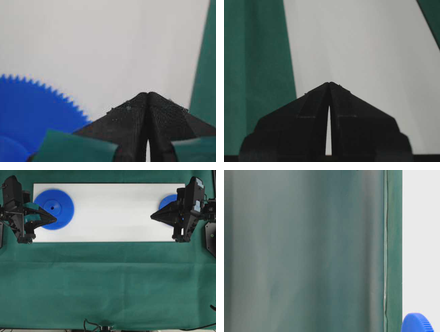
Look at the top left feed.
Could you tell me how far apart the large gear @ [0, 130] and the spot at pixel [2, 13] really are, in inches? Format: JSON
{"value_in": 3.7}

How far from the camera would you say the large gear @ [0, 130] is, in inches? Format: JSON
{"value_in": 9.5}

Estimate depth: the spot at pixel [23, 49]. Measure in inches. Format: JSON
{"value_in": 11.0}

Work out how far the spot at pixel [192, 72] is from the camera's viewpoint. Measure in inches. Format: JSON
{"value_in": 11.5}

